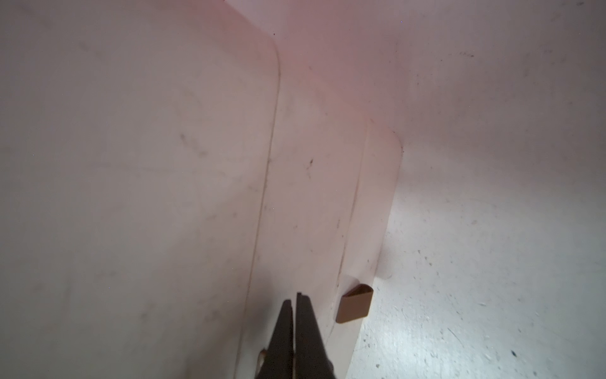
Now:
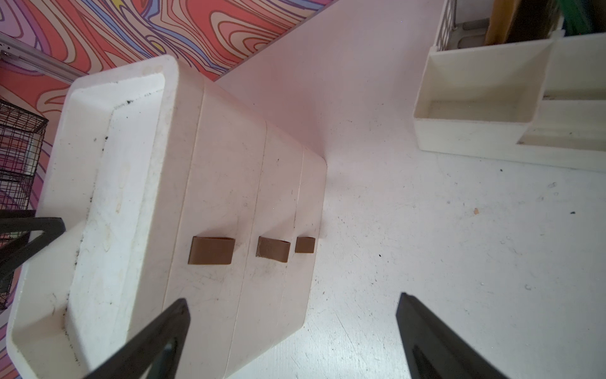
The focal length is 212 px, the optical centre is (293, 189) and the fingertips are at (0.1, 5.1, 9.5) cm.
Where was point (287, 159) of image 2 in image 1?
[331, 153]
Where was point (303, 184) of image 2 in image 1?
[361, 201]
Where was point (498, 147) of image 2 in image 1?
out of view
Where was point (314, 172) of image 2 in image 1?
[381, 171]
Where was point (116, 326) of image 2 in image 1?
out of view
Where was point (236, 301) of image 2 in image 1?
out of view
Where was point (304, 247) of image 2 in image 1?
[353, 312]
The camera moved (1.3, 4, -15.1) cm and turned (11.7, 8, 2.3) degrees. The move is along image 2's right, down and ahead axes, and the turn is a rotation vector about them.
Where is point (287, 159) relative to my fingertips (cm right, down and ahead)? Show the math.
Match in image 1: (331, 153)
Lens distortion: small
With the camera's turn undone = (331, 153) rotated by (-11.7, -8, -2.3) degrees = (300, 196)
Parallax in y = 196 − 159 = 37 px
Pixels from centre = 196 − 189 = 7 px
Depth = (focal length × move down − pixels from centre × move ahead) ÷ parallax = (212 × 4 − 7 × (-15.1)) ÷ 37 = (848 − (-105.7)) ÷ 37 = 953.7 ÷ 37 = 25.8 cm
Right of the camera ≈ -0.7 cm
Down from the camera ≈ -3.4 cm
From the fingertips = (right, down, depth) − fingertips = (-0.7, -3.4, 25.8) − (0.1, 5.1, 9.5) = (-0.8, -8.5, 16.3) cm
Would closing now pinch that exact spot? no
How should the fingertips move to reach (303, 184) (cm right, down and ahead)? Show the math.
Match in image 1: (361, 201)
Lens distortion: small
With the camera's turn undone = (361, 201) rotated by (-11.7, -8, -2.3) degrees = (332, 242)
Parallax in y = 242 − 184 = 58 px
Pixels from centre = 242 − 189 = 53 px
Depth = (focal length × move down − pixels from centre × move ahead) ÷ parallax = (212 × 4 − 53 × (-15.1)) ÷ 58 = (848 − (-800.3)) ÷ 58 = 1648.3 ÷ 58 = 28.4 cm
Right of the camera = (x − centre x) × depth ÷ focal length = (303 − 293) × 28.4 ÷ 212 = 1.3 cm
Down from the camera = (y − centre y) × depth ÷ focal length = (184 − 189) × 28.4 ÷ 212 = -0.7 cm
From the fingertips = (right, down, depth) − fingertips = (1.3, -0.7, 28.4) − (0.1, 5.1, 9.5) = (1.2, -5.8, 18.9) cm
Would closing now pinch that exact spot? no
